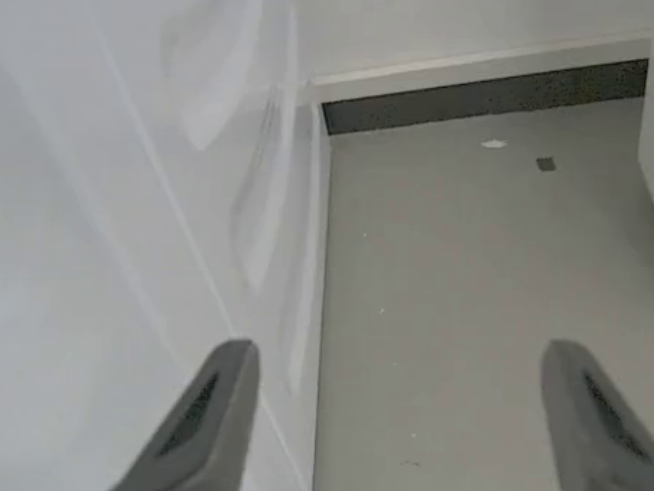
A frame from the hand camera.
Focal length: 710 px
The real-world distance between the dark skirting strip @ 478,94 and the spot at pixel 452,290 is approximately 0.278 m.
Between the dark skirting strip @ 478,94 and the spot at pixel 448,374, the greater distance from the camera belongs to the dark skirting strip @ 478,94.
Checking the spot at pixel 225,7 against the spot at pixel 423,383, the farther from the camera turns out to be the spot at pixel 423,383.
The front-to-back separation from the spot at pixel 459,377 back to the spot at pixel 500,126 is 0.242 m.
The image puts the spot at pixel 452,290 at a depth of 0.622 m.
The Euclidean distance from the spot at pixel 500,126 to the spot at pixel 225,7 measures 0.436 m.
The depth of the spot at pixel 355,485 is 0.497 m.
